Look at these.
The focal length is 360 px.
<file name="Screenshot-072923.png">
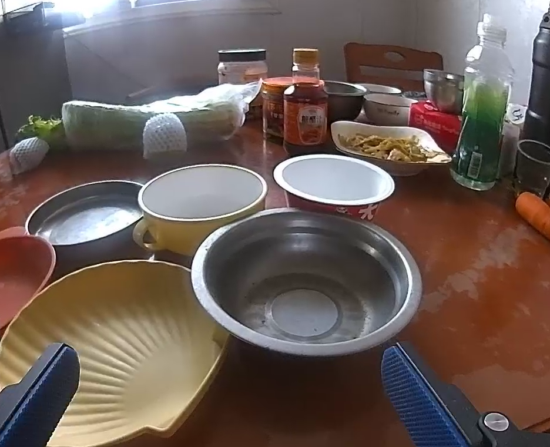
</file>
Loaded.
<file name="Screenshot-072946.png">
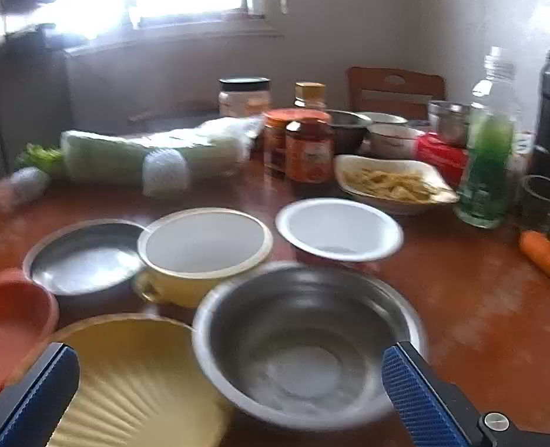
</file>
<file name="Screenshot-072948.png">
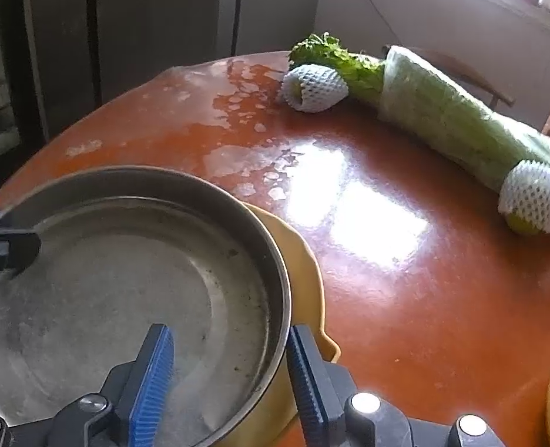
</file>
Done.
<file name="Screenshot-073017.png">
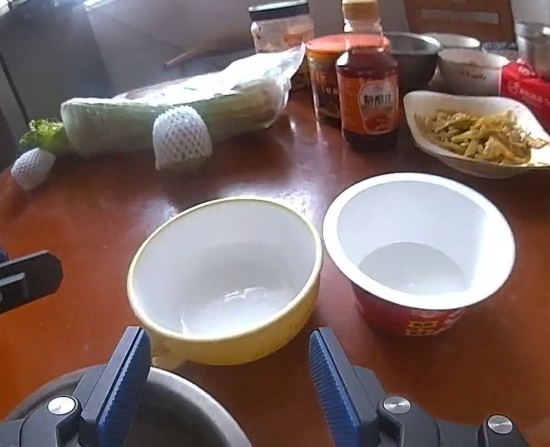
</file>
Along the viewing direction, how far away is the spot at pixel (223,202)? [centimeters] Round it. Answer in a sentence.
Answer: The spot at pixel (223,202) sits 24cm from the camera.
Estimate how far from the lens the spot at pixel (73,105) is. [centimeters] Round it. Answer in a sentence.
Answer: In camera coordinates, the spot at pixel (73,105) has a depth of 40cm.
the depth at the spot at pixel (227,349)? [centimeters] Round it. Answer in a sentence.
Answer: Judging by eye, the spot at pixel (227,349) is 16cm from the camera.
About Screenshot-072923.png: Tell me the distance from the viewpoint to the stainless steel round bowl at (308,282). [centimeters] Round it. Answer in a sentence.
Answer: The photo places the stainless steel round bowl at (308,282) at a depth of 27cm.
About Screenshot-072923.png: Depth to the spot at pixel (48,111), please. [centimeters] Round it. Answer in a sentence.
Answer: The spot at pixel (48,111) is at a depth of 112cm.
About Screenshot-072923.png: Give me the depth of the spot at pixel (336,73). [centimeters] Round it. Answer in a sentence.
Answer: The distance between the lens and the spot at pixel (336,73) is 147cm.
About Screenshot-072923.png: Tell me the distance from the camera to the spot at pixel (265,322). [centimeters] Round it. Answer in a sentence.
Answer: Looking through the camera, the spot at pixel (265,322) is about 24cm away.
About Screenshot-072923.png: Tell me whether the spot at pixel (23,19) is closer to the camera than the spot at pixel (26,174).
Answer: Nope.
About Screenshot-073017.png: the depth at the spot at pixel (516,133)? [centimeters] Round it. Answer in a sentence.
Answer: The depth at the spot at pixel (516,133) is 31cm.
